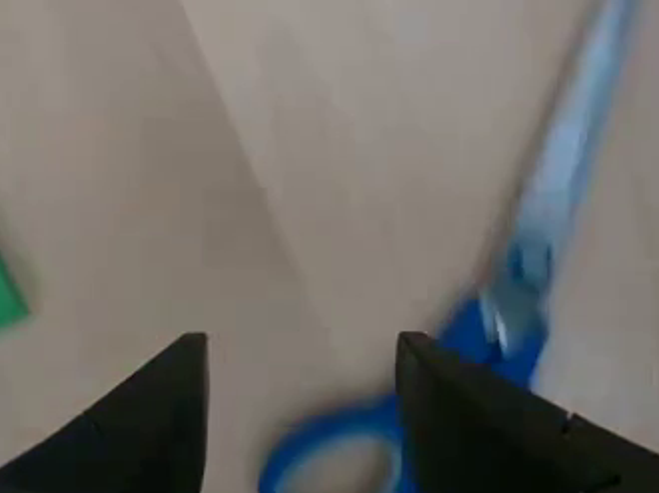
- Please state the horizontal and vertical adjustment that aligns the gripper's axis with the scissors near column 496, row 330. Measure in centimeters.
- right 6.3 centimeters / down 3.0 centimeters
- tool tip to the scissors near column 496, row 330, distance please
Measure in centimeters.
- 9.6 centimeters
